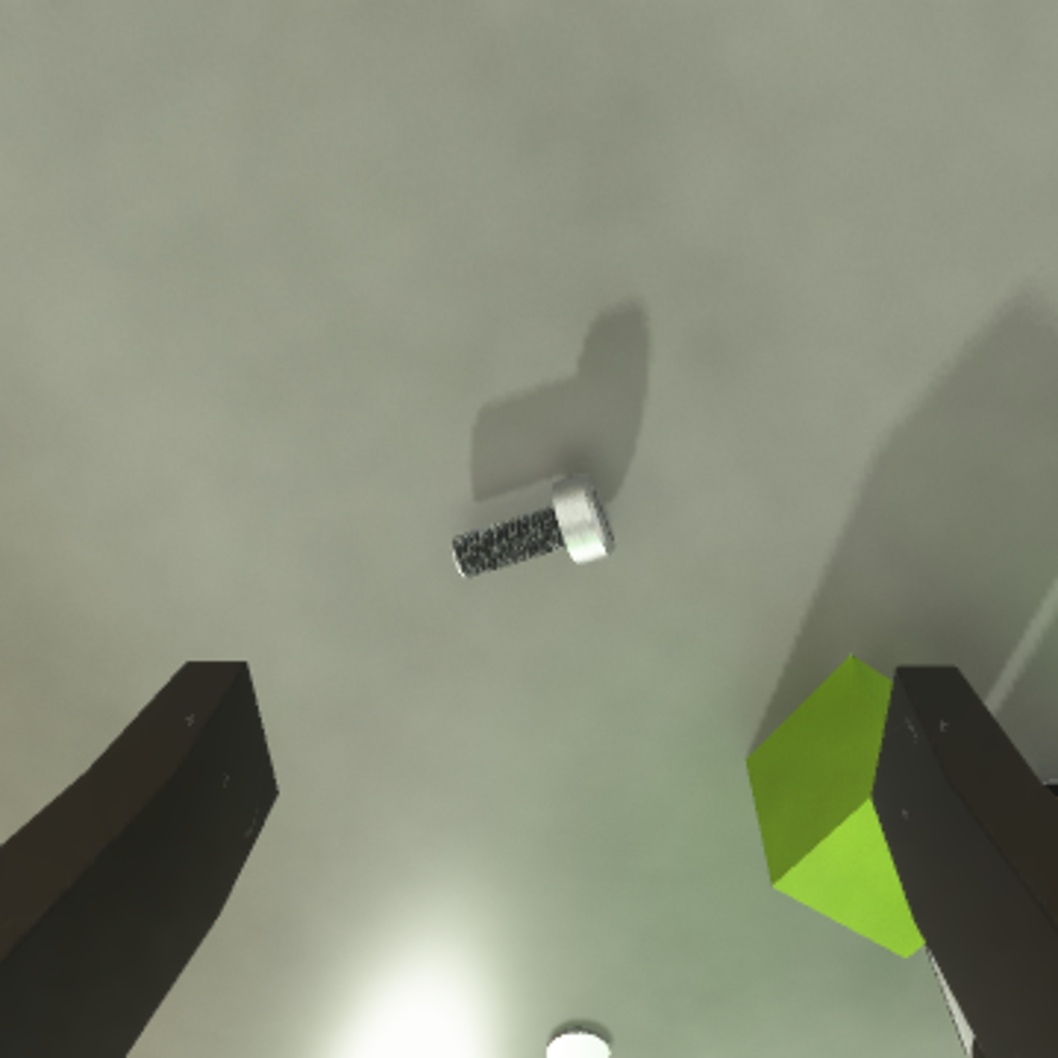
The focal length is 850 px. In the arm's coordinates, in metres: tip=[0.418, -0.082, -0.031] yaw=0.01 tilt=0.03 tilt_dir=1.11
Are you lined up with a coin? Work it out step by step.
Coin: pixel (577, 1044)
Going straight down, the gripper lands at: (585, 524)
Offset right in the image ≈ -0.005 m
Offset up in the image ≈ -0.194 m
Image right, in the arm's axes = (cos(yaw), sin(yaw)) = (cos(0.01), sin(0.01)) = (1.000, 0.010)
Image up, in the arm's axes = (-sin(yaw), cos(yaw)) = (-0.010, 1.000)
Move = offset right · image right + offset up · image up = -0.005 · (1.000, 0.010) + (-0.194) · (-0.010, 1.000) = (-0.003, -0.194) m
Goal = tip + move = (0.418, -0.082) + (-0.003, -0.194) = (0.415, -0.276) m
Length of the move = √((-0.003)² + (-0.194)²) = 0.194 m
Lined up (within 0.02 m)? 0.194 ≥ 0.02, so no
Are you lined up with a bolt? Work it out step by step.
Bolt: pixel (542, 530)
Going straight down, the gripper lands at: (585, 524)
Offset right in the image ≈ -0.009 m
Offset up in the image ≈ -0.004 m
Image right, in the arm's axes = (cos(yaw), sin(yaw)) = (cos(0.01), sin(0.01)) = (1.000, 0.010)
Image up, in the arm's axes = (-sin(yaw), cos(yaw)) = (-0.010, 1.000)
Move = offset right · image right + offset up · image up = -0.009 · (1.000, 0.010) + (-0.004) · (-0.010, 1.000) = (-0.009, -0.004) m
Goal = tip + move = (0.418, -0.082) + (-0.009, -0.004) = (0.409, -0.086) m
Length of the move = √((-0.009)² + (-0.004)²) = 0.010 m
Lined up (within 0.02 m)? 0.010 < 0.02, so yes
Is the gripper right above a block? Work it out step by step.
Block: pixel (833, 809)
Going straight down, the gripper lands at: (585, 524)
Offset right in the image ≈ 0.054 m
Offset up in the image ≈ -0.061 m
Image right, in the arm's axes = (cos(yaw), sin(yaw)) = (cos(0.01), sin(0.01)) = (1.000, 0.010)
Image up, in the arm's axes = (-sin(yaw), cos(yaw)) = (-0.010, 1.000)
Move = offset right · image right + offset up · image up = 0.054 · (1.000, 0.010) + (-0.061) · (-0.010, 1.000) = (0.055, -0.060) m
Goal = tip + move = (0.418, -0.082) + (0.055, -0.060) = (0.473, -0.142) m
Length of the move = √(0.055² + (-0.060)²) = 0.081 m
Lined up (within 0.02 m)? 0.081 ≥ 0.02, so no
